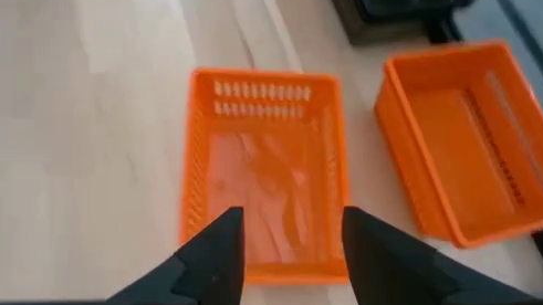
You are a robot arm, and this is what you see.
<question>Looking down from my wrist, is the orange basket located at (480, 145) off to my left? (Y/N)</question>
<answer>N.</answer>
<question>remaining TCP advance to the orange basket located at (480, 145)? I need it in centimetres. Leave out the unit.</question>
<answer>23.7</answer>
